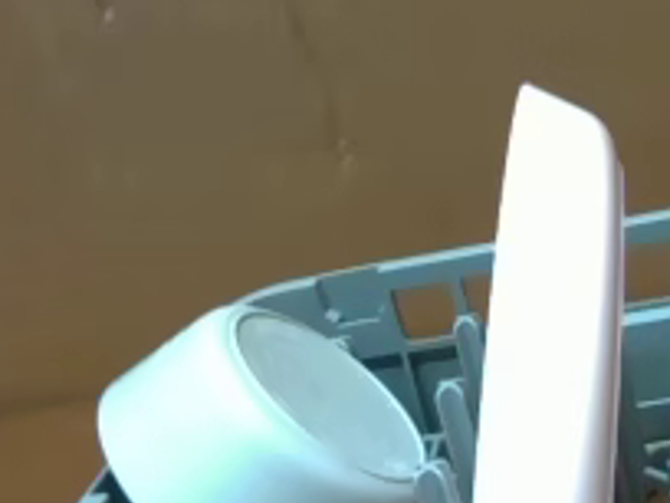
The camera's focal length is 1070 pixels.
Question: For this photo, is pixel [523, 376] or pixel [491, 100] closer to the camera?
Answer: Pixel [523, 376]

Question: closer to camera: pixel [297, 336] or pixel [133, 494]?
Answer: Pixel [133, 494]

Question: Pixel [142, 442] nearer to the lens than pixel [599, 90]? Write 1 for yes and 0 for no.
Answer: 1

